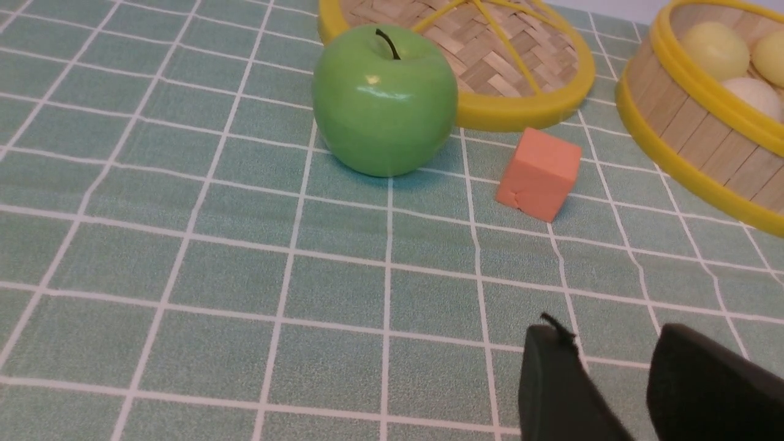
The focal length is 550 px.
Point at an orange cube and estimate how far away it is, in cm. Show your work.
Location: (542, 169)
Opposite edges: (524, 212), (556, 137)
Span in the image = √((556 − 524)² + (212 − 137)²) = 82 px
Actual span ≈ 4.8 cm
Depth = focal length × actual span ÷ span in the image = 550 × 4.8 ÷ 82 = 32.2 cm
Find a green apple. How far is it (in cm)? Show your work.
Location: (384, 83)
Opposite edges: (384, 24), (384, 176)
Span in the image = 176 − 24 = 152 px
Actual span ≈ 8.1 cm
Depth = focal length × actual span ÷ span in the image = 550 × 8.1 ÷ 152 = 29.3 cm
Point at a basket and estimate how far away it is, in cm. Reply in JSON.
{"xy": [712, 141], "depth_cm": 36.3}
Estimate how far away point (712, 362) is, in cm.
9.8
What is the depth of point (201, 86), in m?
0.337
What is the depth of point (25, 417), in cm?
19.0
